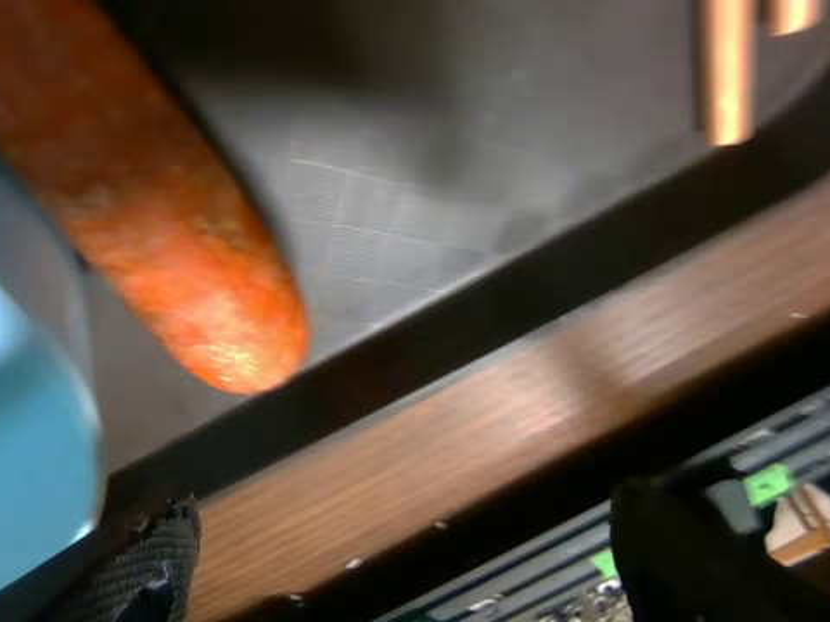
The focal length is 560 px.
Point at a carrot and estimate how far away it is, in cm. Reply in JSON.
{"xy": [42, 71], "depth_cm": 7.1}
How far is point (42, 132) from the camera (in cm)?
7.4
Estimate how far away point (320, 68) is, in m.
0.102
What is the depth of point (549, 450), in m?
0.197
